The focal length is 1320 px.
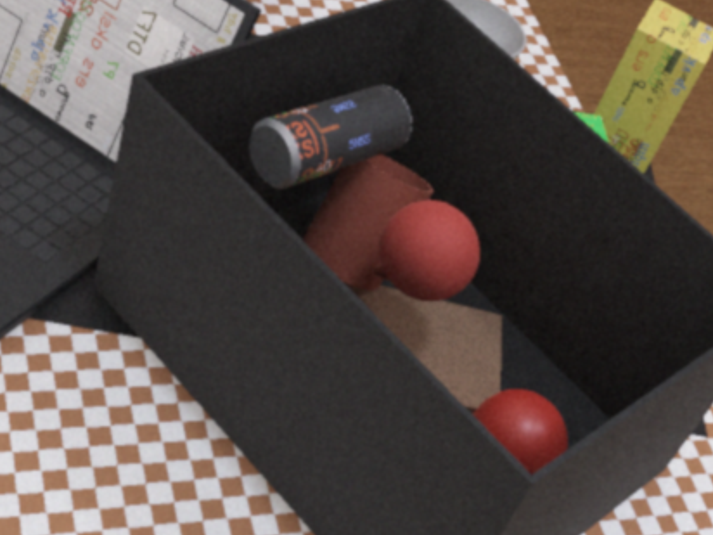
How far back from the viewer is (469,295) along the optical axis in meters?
1.185

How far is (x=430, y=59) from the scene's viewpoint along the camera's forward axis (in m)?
1.135

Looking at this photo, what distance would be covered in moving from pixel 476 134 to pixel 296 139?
0.207 metres

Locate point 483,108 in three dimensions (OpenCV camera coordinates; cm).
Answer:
(10.7, -13.4, 110.8)

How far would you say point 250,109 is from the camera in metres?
1.050

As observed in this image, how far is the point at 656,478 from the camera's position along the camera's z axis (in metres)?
1.099

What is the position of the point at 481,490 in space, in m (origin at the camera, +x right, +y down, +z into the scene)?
(0.078, 0.138, 0.809)

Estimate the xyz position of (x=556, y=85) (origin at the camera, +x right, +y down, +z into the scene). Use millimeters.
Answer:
(222, -202, 1457)

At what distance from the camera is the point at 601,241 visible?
106.2 cm

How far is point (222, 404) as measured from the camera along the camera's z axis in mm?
1001

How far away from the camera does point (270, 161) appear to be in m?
0.996

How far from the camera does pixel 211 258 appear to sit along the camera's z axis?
0.940m

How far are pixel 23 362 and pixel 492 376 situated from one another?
369mm

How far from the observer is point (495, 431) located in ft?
3.259
